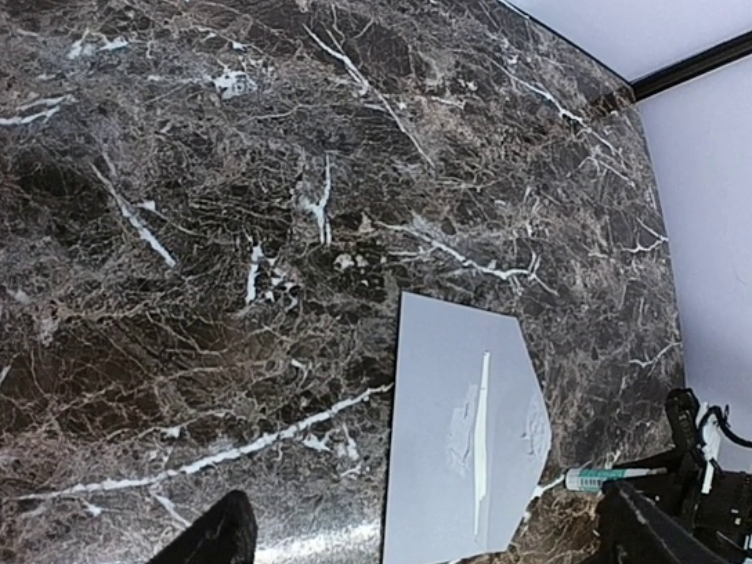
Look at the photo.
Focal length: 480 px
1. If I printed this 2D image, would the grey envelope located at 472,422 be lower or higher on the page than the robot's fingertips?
higher
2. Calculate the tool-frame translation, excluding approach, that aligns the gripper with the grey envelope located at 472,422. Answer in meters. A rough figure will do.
right: 0.04 m / down: 0.19 m
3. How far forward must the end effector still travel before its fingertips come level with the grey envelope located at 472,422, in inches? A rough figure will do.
9 in
